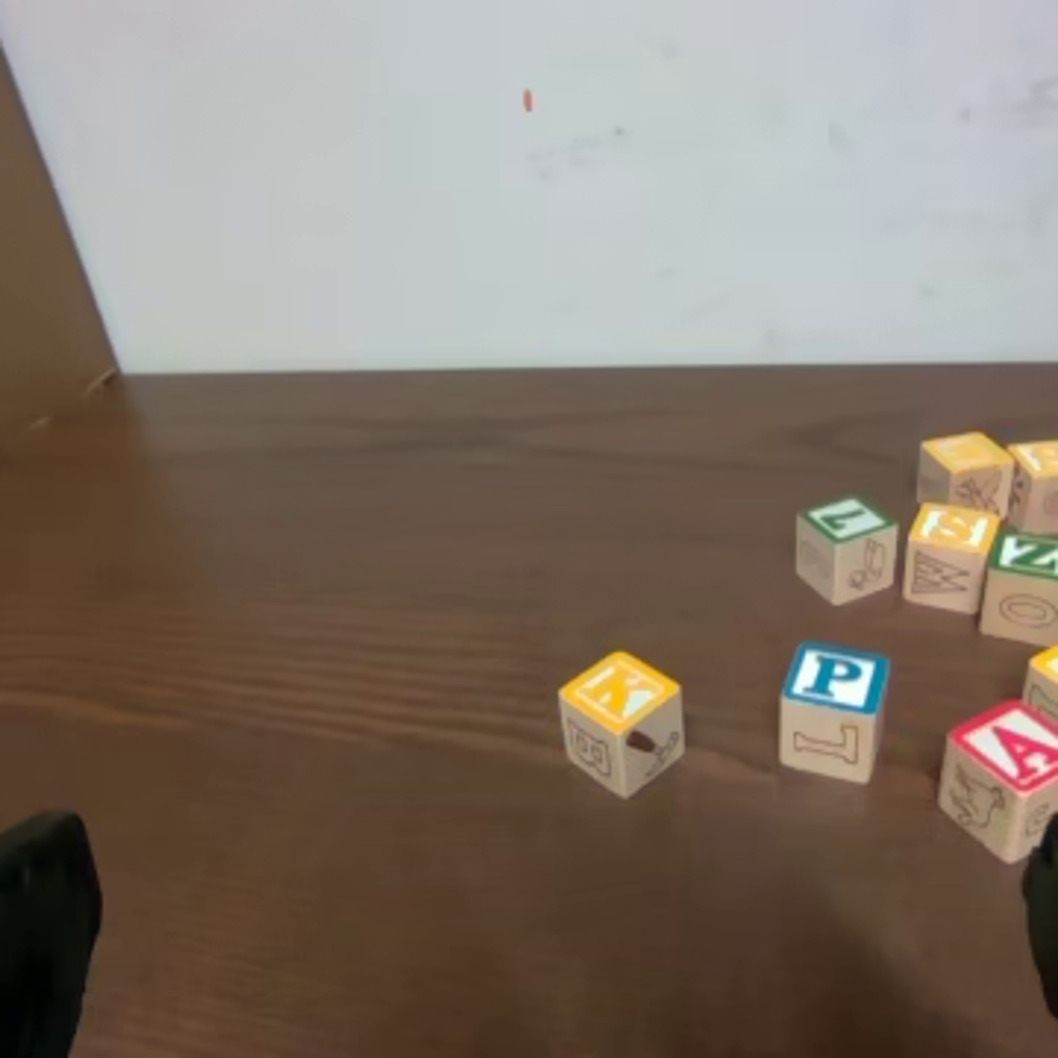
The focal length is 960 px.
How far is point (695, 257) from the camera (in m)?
0.58
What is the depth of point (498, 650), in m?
0.39
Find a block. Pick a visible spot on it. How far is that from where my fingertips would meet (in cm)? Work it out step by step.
Where the fingertips would meet: pixel (545, 867), depth ~ 9.5 cm
Block: pixel (1012, 774), depth ~ 26.7 cm
Forward = object depth - fingertip depth = 26.7 - 9.5 = 17.2 cm
Right of the fingertips ~ 12.9 cm
Down from the fingertips ~ 3.5 cm
Straight-line distance = sqrt(forward**2 + right**2 + down**2) = sqrt(17.2**2 + 12.9**2 + 3.5**2) = 21.8 cm
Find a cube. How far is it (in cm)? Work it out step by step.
Position in the image: (836, 677)
Edge pixels: (821, 773), (841, 649)
Apparent size = sqrt((841 - 821)**2 + (773 - 649)**2) = 126 px
Physical size ~ 4.1 cm
Distance from the camera = focal length * physical size / apparent size = 960 * 4.1 / 126 = 31.2 cm
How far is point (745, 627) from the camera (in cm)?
38.4
